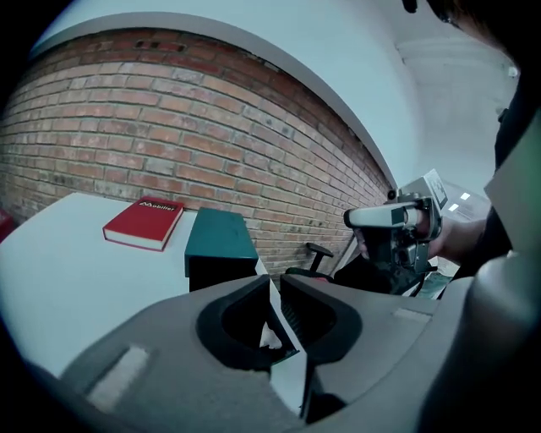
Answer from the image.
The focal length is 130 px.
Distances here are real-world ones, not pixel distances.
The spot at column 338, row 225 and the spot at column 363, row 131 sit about 29 inches from each other.
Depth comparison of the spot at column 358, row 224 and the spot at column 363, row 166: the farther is the spot at column 363, row 166.
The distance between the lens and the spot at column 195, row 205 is 19 inches.
